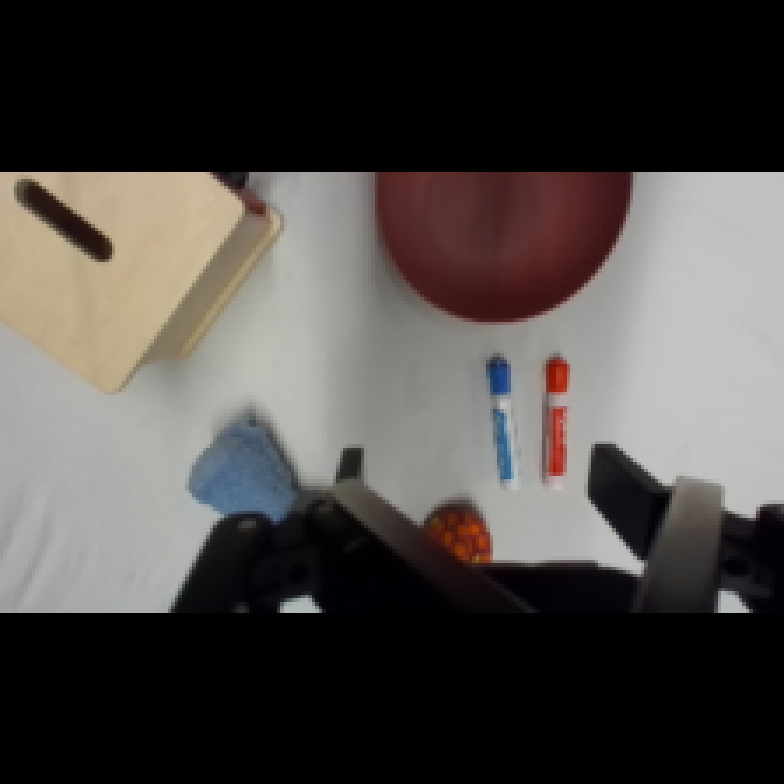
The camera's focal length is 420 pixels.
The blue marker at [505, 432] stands 1.5 cm high.
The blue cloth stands 7.2 cm high.
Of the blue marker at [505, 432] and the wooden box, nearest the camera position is the wooden box.
